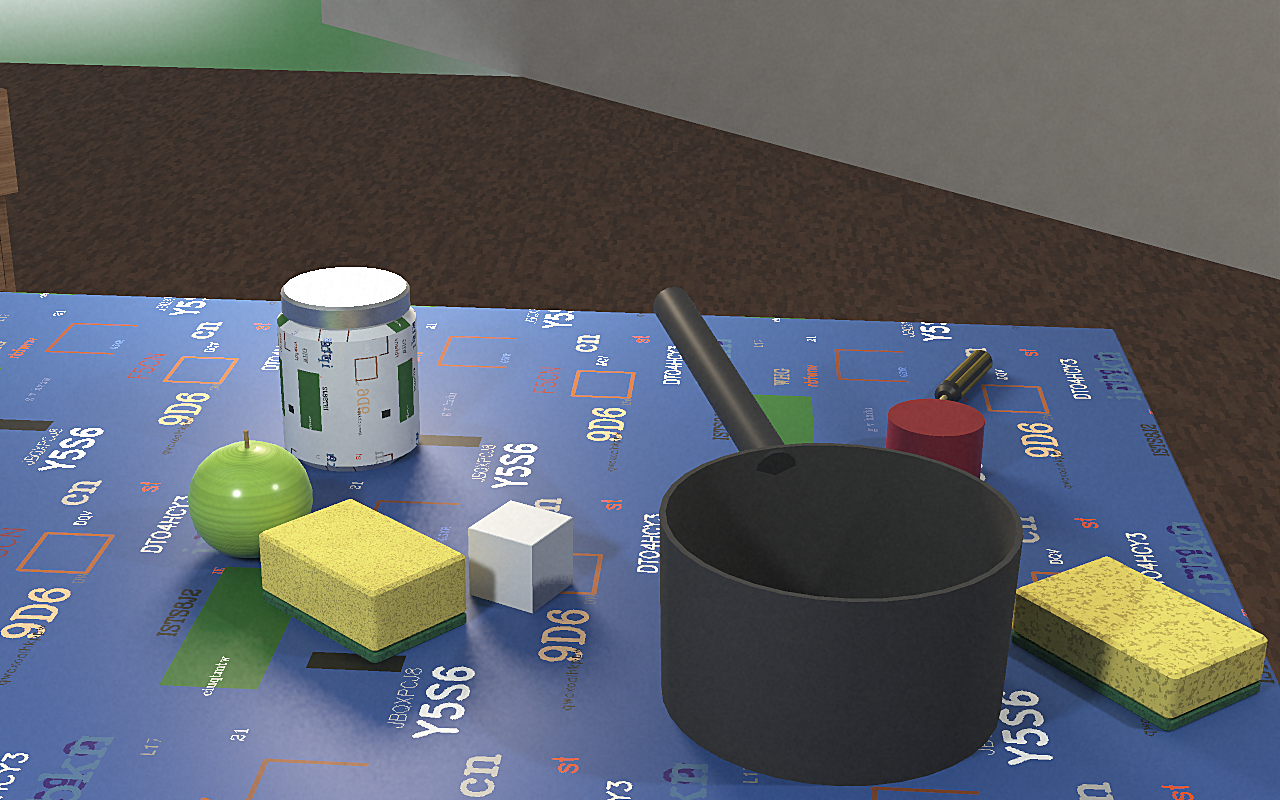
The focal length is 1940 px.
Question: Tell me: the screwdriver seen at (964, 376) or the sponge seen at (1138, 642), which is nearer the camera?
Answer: The sponge, I think.

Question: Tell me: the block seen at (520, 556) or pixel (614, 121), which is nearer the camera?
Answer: The block seen at (520, 556), I think.

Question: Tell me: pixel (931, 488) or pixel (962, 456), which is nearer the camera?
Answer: Pixel (931, 488), I think.

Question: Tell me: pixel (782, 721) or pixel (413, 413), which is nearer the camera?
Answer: Pixel (782, 721), I think.

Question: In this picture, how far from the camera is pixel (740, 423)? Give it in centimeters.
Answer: I'd say 101.0 cm.

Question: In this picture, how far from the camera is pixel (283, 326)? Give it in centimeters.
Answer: 116.1 cm from the camera.

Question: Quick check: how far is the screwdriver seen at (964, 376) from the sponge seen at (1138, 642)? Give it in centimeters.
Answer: I'd say 38.3 cm.

